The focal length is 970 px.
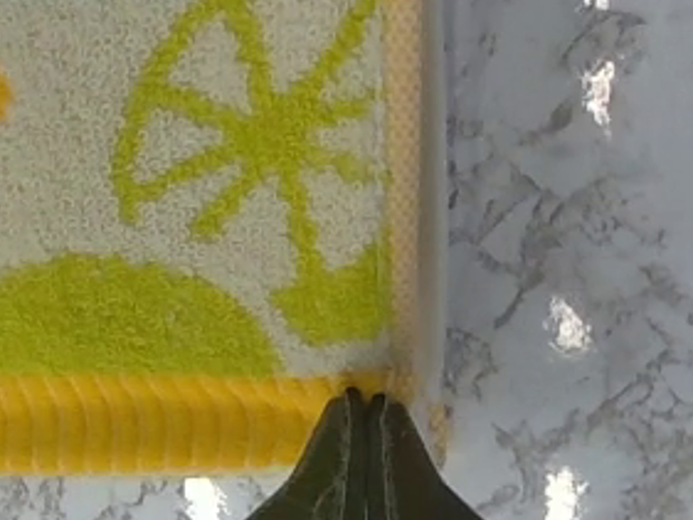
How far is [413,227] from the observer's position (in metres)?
0.140

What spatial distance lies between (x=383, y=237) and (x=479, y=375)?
1.21 inches

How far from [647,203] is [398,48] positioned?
1.69 inches

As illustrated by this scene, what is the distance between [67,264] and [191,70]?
0.037 meters

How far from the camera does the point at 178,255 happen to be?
14.4cm

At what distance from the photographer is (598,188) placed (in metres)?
0.138

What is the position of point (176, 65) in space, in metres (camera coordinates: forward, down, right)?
(0.132, -0.026, -0.023)

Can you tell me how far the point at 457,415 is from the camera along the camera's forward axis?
158 mm

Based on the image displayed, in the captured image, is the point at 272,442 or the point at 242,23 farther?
the point at 272,442

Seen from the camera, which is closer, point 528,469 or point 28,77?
point 28,77

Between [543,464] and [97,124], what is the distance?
90 millimetres

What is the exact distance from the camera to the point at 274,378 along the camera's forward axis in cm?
15.2

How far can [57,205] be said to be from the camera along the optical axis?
0.466 ft

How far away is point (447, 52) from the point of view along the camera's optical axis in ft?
0.431

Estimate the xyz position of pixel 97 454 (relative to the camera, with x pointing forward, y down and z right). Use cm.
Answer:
(16.2, 3.3, -4.2)

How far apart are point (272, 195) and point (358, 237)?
1.4 centimetres

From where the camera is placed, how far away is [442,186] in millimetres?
138

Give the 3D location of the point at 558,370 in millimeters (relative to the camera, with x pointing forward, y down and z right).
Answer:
(153, 18, 34)

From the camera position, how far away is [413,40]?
127 millimetres

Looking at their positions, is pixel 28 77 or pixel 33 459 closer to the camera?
pixel 28 77

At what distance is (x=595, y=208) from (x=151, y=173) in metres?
0.064
